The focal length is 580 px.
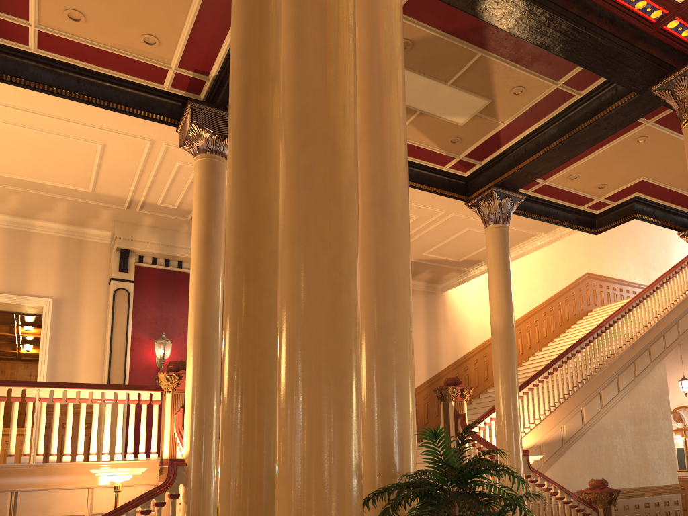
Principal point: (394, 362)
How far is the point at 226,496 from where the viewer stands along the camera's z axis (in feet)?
9.57

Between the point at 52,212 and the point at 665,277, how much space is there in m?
12.2

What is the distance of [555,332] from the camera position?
647 inches

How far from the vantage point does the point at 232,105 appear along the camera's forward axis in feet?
10.9

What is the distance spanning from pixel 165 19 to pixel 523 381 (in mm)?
10390

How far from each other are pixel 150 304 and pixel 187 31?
19.3 feet

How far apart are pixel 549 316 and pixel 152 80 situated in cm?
1239

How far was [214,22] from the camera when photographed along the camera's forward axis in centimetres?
564

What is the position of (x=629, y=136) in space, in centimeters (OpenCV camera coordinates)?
(321, -306, 792)

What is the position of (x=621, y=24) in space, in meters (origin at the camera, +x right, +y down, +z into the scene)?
(2.23, -3.31, 5.73)

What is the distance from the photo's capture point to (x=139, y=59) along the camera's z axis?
6.06 metres

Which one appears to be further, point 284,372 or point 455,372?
point 455,372

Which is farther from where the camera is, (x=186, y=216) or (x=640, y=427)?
(x=640, y=427)

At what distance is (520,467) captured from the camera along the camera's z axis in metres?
8.06

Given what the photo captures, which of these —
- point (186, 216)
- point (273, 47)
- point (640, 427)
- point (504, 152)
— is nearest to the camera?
point (273, 47)

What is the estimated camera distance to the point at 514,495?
300 cm

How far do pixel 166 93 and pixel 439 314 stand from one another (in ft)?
29.0

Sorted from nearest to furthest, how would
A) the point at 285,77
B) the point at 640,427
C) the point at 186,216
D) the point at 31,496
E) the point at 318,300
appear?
the point at 318,300 → the point at 285,77 → the point at 31,496 → the point at 186,216 → the point at 640,427

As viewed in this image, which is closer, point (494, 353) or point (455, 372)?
point (494, 353)

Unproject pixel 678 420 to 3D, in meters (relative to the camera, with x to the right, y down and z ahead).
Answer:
(8.62, 1.75, 17.38)

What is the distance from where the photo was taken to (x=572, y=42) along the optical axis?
566 cm

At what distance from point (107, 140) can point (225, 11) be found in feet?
10.3

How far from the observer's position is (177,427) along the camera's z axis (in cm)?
689
